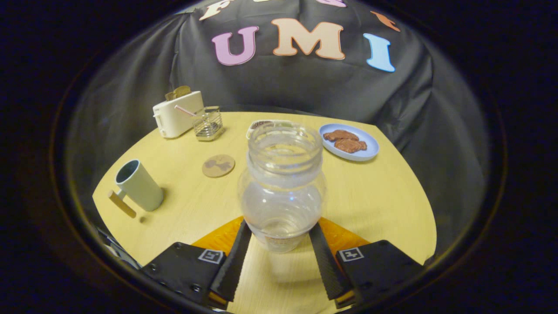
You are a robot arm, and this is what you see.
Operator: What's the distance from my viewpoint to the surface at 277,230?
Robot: 8.8 centimetres
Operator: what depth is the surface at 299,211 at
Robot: 8.4 centimetres
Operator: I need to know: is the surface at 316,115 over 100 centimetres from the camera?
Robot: nope
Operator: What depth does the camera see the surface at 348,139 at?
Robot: 40.3 centimetres
